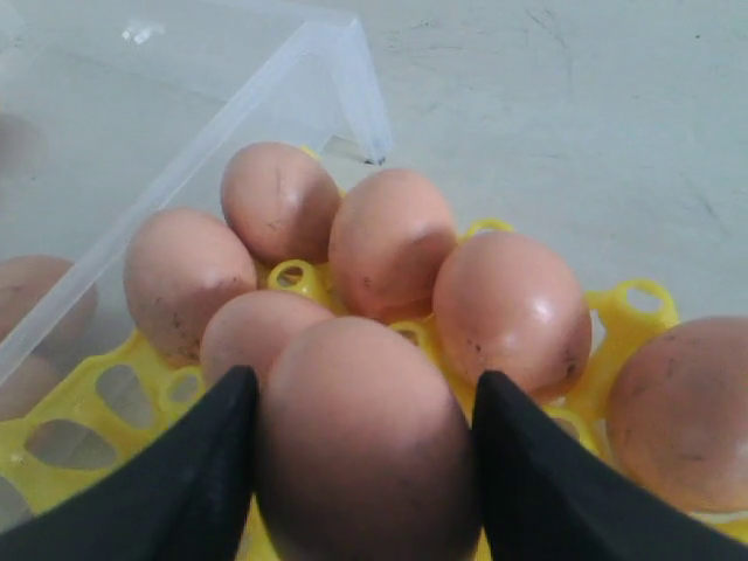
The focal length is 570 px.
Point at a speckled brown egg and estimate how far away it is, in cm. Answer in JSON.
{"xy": [278, 195], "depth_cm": 19.7}
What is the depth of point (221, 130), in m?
0.22
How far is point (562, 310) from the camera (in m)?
0.15
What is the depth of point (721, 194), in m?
0.23
